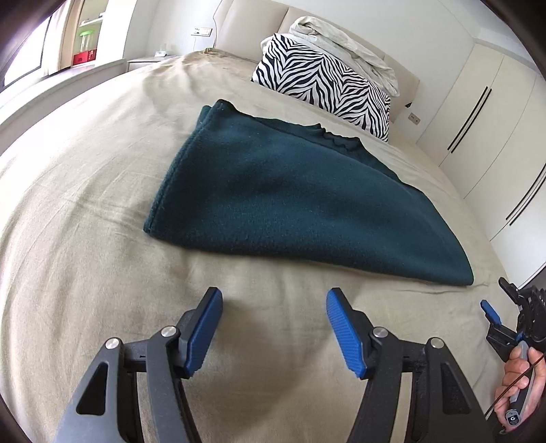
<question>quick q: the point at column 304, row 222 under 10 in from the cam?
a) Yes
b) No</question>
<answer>a</answer>
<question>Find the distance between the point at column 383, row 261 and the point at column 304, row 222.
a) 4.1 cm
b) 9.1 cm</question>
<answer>b</answer>
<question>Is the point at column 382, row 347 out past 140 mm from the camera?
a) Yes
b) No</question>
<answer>b</answer>
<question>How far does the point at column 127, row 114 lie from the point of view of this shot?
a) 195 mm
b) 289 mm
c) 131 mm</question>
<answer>a</answer>
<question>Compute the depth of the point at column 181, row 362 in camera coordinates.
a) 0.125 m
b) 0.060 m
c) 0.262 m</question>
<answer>b</answer>
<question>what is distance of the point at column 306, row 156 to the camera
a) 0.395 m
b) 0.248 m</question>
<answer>b</answer>
